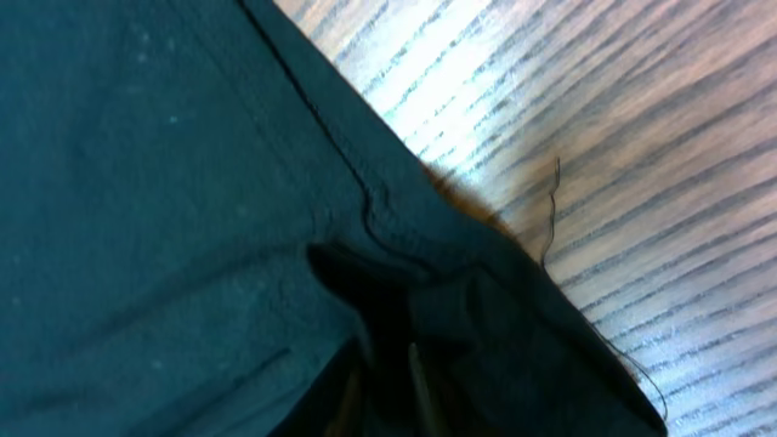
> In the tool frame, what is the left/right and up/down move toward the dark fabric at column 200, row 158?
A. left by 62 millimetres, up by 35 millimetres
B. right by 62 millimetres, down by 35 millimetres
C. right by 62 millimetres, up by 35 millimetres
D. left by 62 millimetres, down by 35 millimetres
A.
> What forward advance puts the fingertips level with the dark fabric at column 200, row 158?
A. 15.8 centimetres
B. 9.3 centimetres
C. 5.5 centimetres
C.
